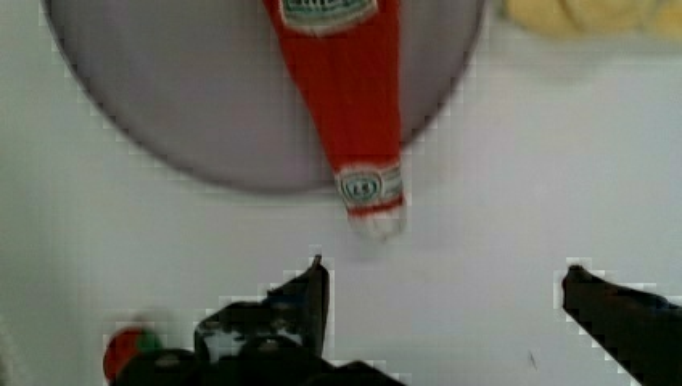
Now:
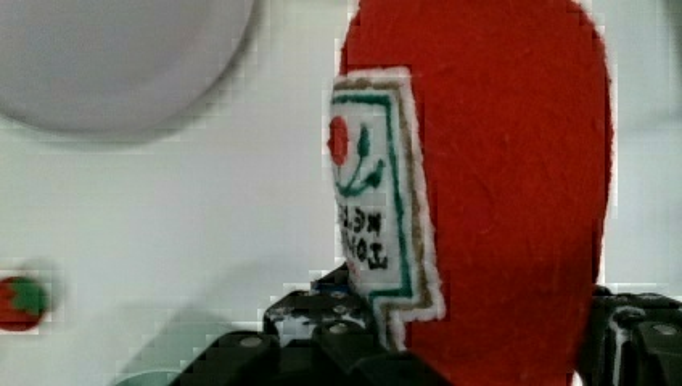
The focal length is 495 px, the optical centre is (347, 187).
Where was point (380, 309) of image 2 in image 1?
moved
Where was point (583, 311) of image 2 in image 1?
on the gripper
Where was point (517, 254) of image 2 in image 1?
moved
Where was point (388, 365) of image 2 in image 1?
on the gripper
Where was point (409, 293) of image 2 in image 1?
moved
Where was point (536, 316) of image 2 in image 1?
moved
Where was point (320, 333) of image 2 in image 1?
on the gripper
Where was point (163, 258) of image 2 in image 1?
out of view
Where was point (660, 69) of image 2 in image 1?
out of view
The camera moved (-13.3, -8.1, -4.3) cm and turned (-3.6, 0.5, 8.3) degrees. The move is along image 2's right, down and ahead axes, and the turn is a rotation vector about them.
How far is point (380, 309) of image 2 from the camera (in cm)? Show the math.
Same point in image 1: it moved, so can't triangulate
Estimated depth ≈ 11.8 cm
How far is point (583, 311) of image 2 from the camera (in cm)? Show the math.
Same point in image 1: it moves with the camera, so can't triangulate
Estimated depth ≈ 12.4 cm
